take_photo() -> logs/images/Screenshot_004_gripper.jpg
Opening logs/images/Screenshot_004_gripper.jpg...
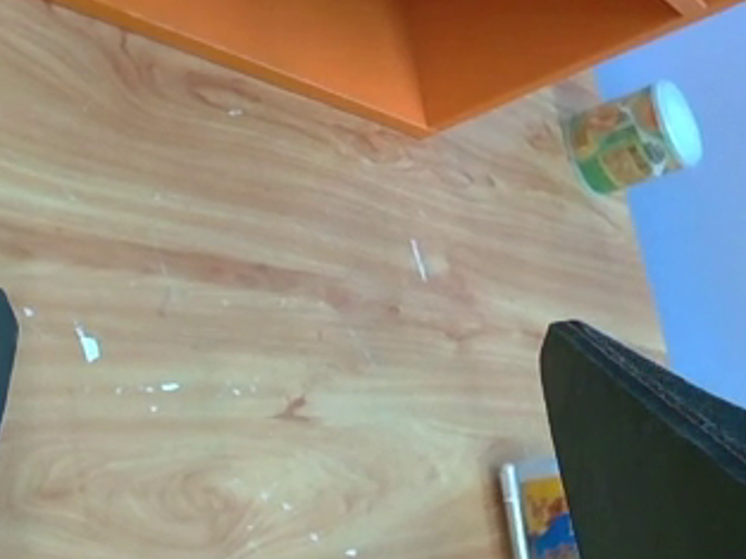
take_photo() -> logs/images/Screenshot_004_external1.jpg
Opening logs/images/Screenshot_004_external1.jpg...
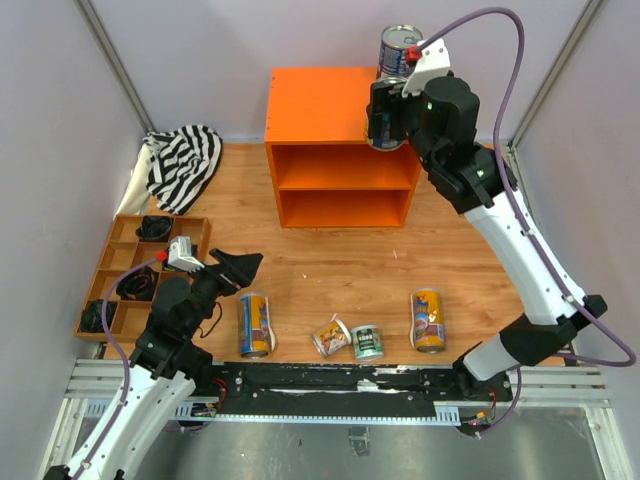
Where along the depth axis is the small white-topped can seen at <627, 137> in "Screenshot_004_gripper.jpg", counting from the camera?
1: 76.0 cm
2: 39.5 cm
1
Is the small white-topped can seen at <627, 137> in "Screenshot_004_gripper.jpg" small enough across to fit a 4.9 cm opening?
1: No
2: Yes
1
